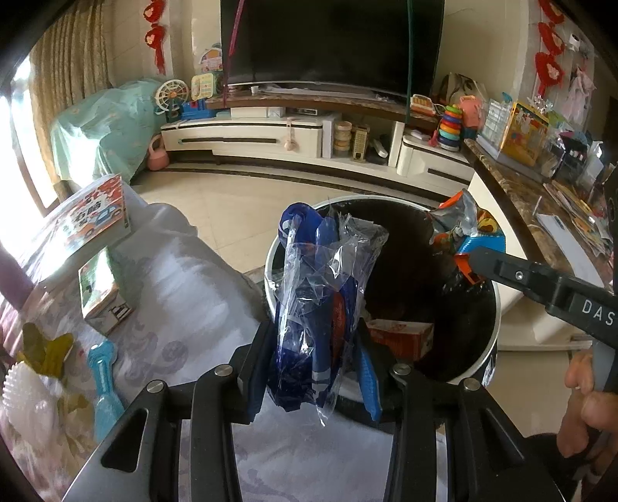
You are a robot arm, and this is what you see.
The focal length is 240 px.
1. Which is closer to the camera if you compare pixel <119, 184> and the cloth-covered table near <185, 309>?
The cloth-covered table near <185, 309>.
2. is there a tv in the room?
yes, there's a big dark screen at the back of the room.
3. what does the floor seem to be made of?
it looks like shiny beige tile.
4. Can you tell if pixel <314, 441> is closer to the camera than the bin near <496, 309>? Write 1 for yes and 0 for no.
1
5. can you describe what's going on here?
a black gripper is holding a crinkly blue and clear plastic package in front of a round container with a dark inside. another tool, held by a hand on the right, has a colorful wrapper near the container's rim. around them is a home living room with a cloth-covered table, cluttered surfaces and red hanging decorations.
